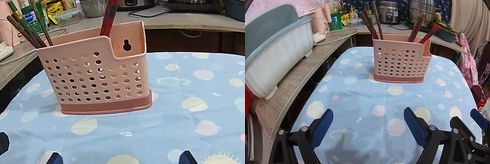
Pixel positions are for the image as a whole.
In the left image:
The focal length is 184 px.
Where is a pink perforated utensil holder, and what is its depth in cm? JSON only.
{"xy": [97, 74], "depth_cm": 29.7}
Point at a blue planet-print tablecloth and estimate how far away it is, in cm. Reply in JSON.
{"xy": [208, 116], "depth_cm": 28.8}
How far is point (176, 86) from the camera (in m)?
0.371
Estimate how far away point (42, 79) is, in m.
0.515
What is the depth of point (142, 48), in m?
0.313
